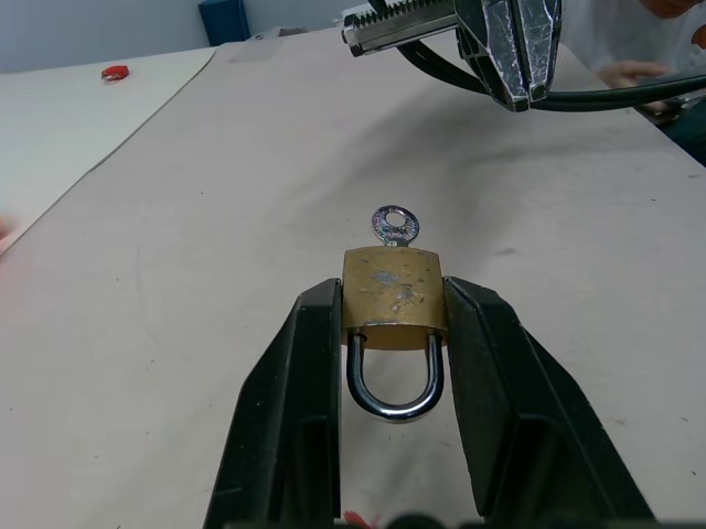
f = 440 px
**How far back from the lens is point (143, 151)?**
Somewhere near 33.8 cm.

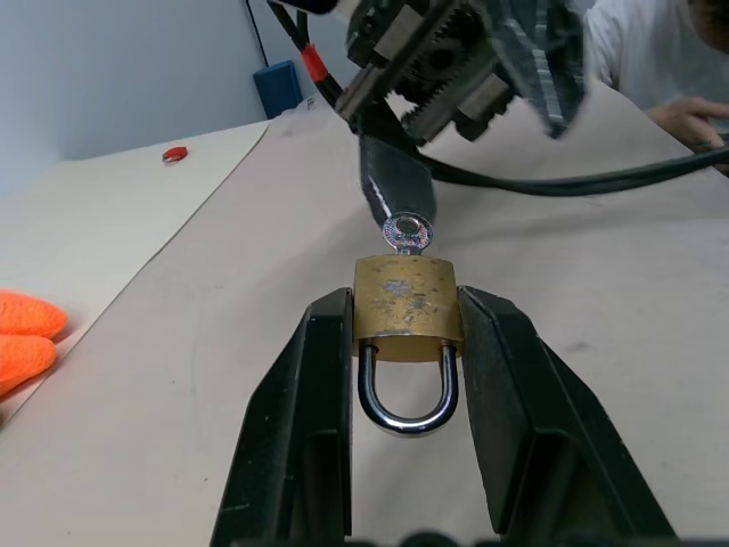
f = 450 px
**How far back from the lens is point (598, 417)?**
Somewhere near 6.3 cm.

